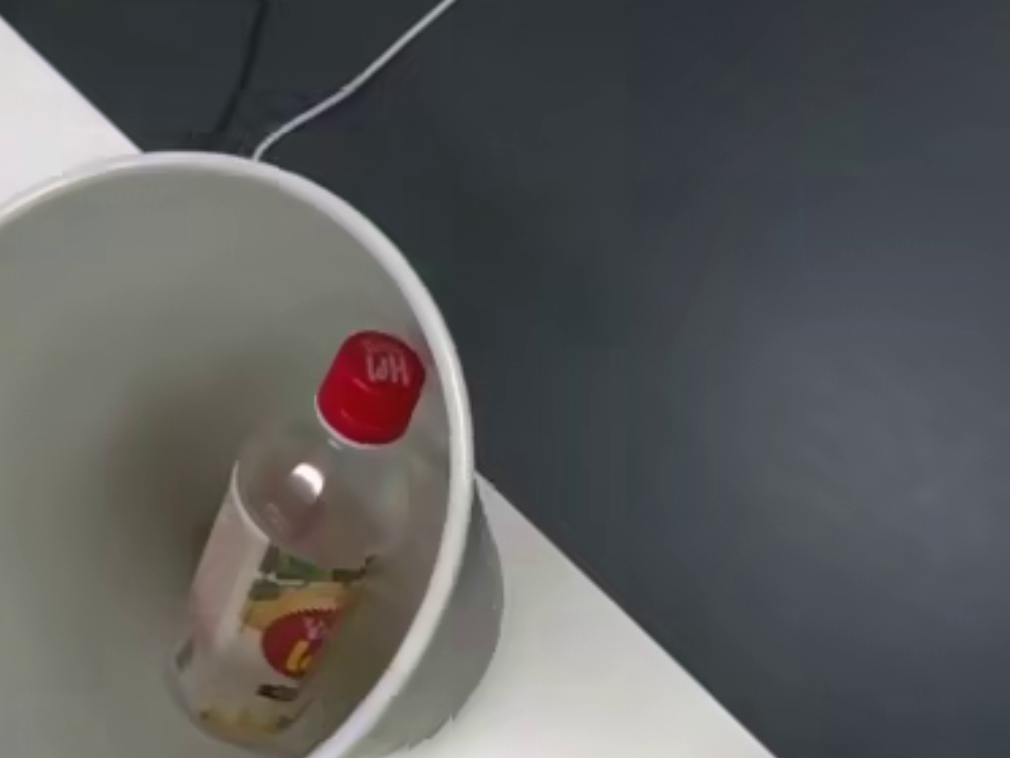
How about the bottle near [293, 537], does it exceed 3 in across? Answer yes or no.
No
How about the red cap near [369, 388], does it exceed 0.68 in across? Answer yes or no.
Yes
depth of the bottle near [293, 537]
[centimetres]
37.4
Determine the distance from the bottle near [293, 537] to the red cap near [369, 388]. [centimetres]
6.5
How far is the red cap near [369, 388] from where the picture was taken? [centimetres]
33.9
